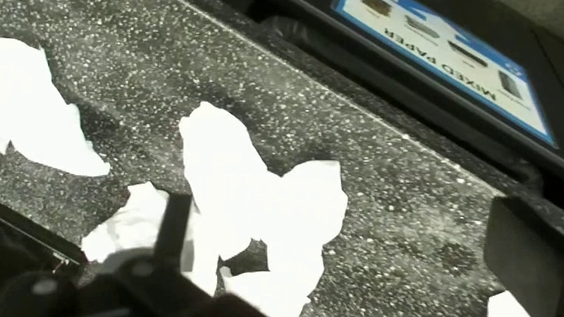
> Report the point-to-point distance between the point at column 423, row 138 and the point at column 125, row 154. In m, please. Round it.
0.26 m
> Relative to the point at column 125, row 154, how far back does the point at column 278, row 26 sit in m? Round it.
0.11 m
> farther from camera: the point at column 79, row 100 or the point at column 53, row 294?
the point at column 79, row 100
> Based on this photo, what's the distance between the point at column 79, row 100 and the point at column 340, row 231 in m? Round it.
0.26 m
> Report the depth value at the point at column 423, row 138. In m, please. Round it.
0.43 m
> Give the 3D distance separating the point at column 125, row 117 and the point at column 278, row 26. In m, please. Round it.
0.22 m
